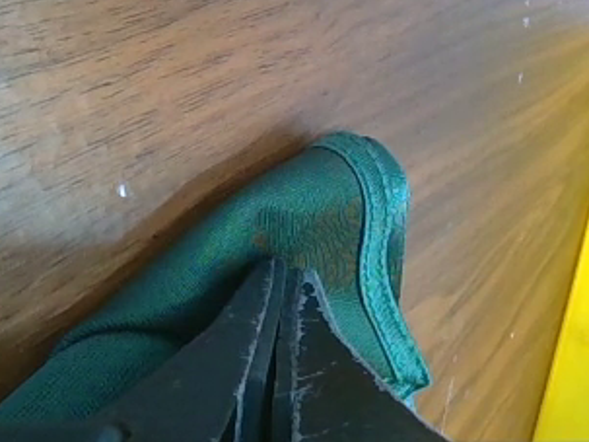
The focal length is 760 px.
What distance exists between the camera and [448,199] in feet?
0.749

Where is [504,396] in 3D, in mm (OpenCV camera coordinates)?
(81, 66, 293)

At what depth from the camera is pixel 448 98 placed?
21.9cm

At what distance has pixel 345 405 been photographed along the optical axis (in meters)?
0.083

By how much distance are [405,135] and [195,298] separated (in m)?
0.093

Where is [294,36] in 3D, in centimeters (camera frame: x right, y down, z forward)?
(0.0, -3.9, 15.6)

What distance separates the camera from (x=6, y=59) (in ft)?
0.347

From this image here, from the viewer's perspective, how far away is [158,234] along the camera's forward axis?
134 millimetres

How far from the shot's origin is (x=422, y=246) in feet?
0.718

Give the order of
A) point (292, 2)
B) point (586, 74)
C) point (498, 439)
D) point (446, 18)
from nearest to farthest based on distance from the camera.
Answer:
point (292, 2) → point (446, 18) → point (498, 439) → point (586, 74)

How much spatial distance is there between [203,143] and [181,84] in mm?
12

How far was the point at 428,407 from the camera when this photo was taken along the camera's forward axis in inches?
9.35

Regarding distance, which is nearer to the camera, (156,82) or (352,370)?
(352,370)

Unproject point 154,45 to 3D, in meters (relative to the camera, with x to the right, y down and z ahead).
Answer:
(-0.023, -0.030, 0.127)

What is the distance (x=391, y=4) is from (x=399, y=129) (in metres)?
0.033

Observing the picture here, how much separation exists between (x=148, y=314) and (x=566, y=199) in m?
0.249

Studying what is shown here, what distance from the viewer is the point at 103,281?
0.126 m

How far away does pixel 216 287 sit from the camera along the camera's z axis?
0.132 metres

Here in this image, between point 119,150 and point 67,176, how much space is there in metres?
0.011

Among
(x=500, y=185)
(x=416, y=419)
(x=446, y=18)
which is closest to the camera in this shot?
(x=416, y=419)

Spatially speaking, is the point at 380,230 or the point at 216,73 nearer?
the point at 216,73

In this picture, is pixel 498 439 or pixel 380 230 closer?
pixel 380 230

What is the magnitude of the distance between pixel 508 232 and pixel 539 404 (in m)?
0.099
